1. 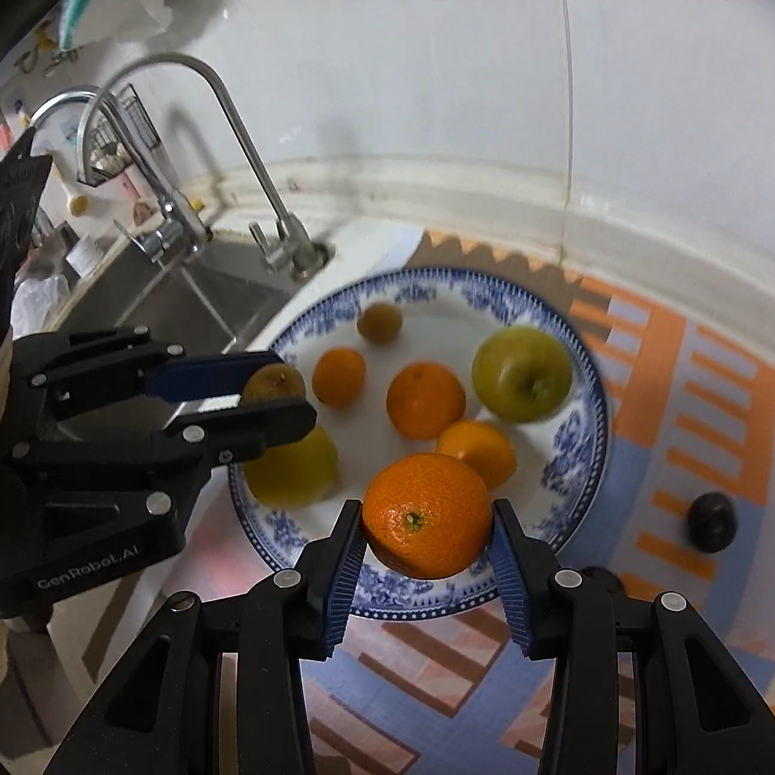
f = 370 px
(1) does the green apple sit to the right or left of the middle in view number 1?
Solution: Right.
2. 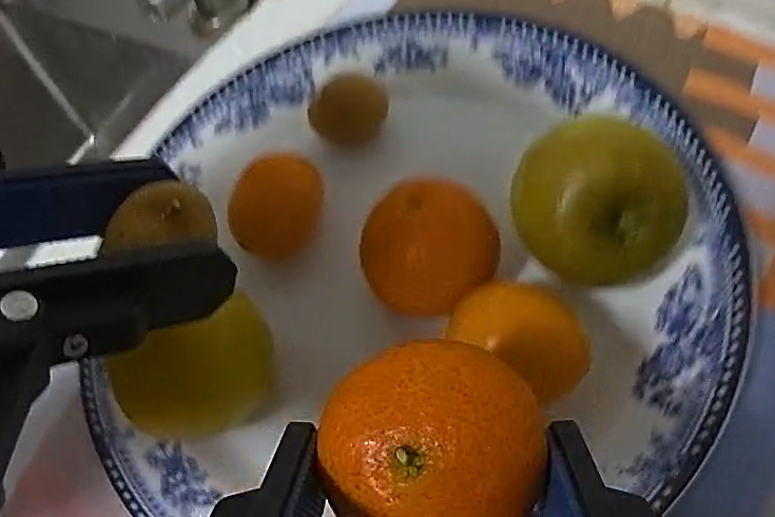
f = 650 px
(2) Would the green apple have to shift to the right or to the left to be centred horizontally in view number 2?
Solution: Left.
